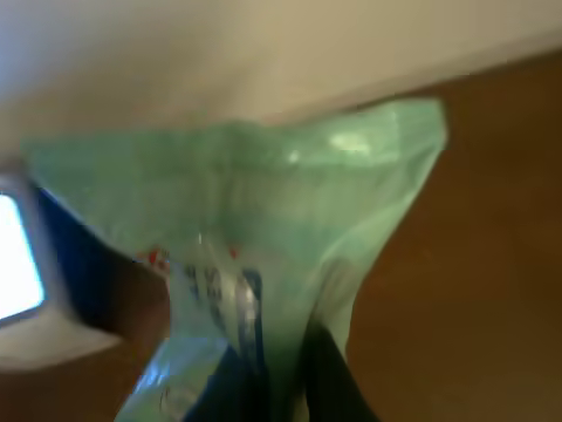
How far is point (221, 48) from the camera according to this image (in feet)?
0.837

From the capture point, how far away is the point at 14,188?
23.4 centimetres

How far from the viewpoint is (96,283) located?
270 millimetres

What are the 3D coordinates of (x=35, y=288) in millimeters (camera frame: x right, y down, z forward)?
(-150, 48, 231)

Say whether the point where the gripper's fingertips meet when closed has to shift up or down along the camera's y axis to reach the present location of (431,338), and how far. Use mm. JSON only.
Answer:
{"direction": "down", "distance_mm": 42}

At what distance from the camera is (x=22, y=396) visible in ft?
0.939

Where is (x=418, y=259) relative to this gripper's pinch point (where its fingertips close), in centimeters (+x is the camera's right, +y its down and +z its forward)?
(8.8, -0.4, 14.8)

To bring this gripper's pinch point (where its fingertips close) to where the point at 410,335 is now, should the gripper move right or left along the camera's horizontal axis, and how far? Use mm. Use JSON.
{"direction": "right", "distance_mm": 80}

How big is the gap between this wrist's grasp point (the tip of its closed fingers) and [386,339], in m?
0.161

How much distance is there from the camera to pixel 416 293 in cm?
23.8

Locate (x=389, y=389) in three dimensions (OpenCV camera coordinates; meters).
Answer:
(0.065, 0.107, 0.227)

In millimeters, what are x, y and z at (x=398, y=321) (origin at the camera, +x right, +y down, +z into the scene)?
(73, 69, 236)

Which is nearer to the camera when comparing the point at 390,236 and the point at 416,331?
the point at 416,331

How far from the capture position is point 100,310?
265 mm

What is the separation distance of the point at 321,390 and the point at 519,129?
0.830 feet

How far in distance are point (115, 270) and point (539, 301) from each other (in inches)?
11.35

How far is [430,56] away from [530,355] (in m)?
0.202

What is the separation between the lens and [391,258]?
248 mm

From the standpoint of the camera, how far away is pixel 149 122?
29.8 cm

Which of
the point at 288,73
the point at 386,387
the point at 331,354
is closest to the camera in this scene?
the point at 331,354

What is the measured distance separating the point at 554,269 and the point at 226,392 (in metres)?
0.233

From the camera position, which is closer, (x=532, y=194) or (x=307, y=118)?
(x=532, y=194)

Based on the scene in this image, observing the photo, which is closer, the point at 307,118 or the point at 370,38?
the point at 370,38

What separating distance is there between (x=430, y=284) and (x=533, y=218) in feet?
0.244

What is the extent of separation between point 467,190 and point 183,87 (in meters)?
0.210

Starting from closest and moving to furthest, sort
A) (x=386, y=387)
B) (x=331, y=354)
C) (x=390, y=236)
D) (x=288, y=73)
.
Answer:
1. (x=331, y=354)
2. (x=386, y=387)
3. (x=390, y=236)
4. (x=288, y=73)

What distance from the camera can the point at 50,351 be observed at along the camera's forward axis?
10.30 inches
